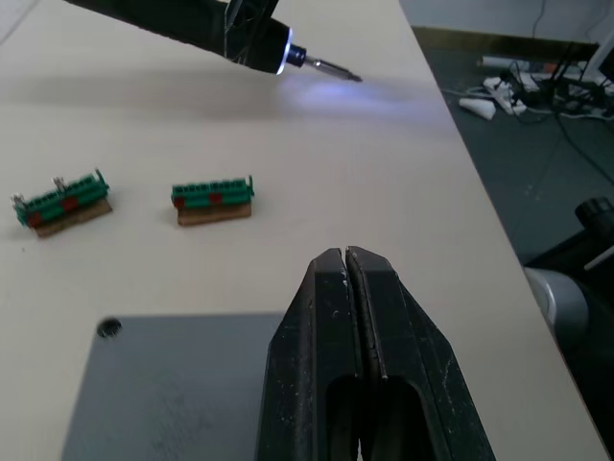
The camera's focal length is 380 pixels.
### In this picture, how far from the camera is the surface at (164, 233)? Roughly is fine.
8 inches.

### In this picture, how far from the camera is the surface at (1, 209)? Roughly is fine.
9 inches.

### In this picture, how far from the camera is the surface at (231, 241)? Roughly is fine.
8 inches.

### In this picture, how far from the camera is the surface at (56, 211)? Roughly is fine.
8 inches.

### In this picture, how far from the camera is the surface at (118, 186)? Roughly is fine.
9 inches.

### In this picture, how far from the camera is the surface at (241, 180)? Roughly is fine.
9 inches.

